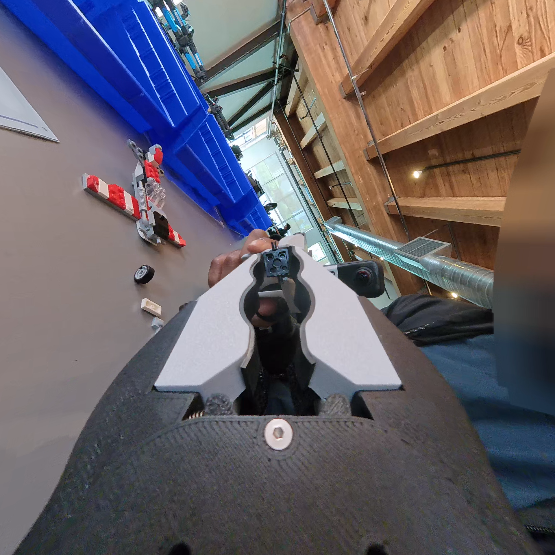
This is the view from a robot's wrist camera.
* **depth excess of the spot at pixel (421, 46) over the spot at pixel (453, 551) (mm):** 2762
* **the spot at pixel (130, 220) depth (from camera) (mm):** 217
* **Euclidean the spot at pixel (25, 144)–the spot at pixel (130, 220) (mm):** 78
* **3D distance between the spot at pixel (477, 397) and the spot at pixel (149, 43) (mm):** 681
